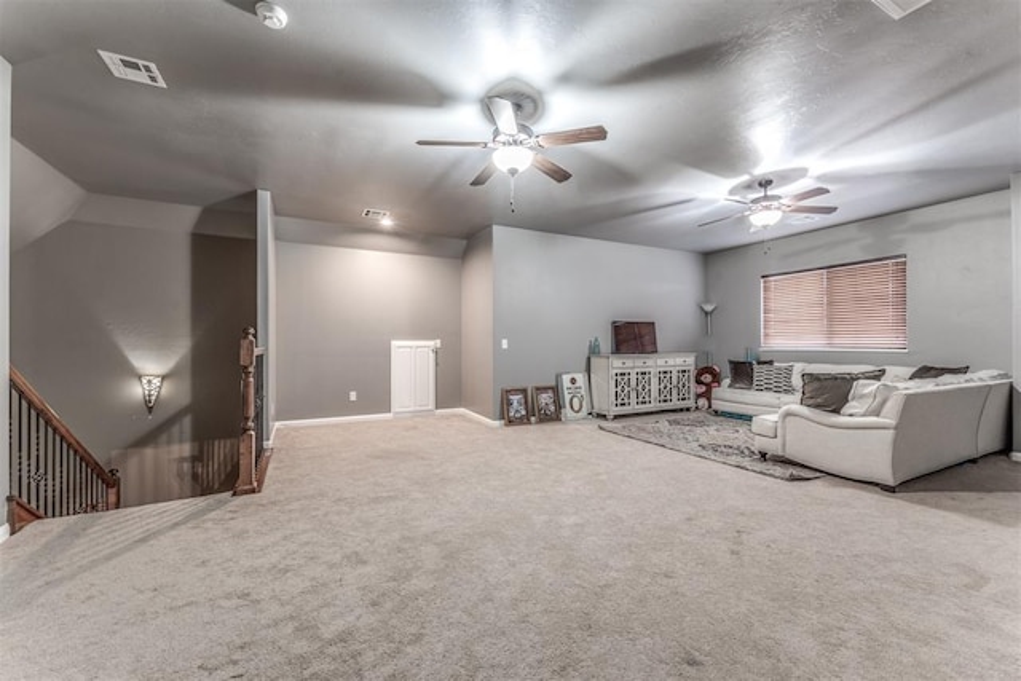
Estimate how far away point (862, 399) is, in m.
3.54
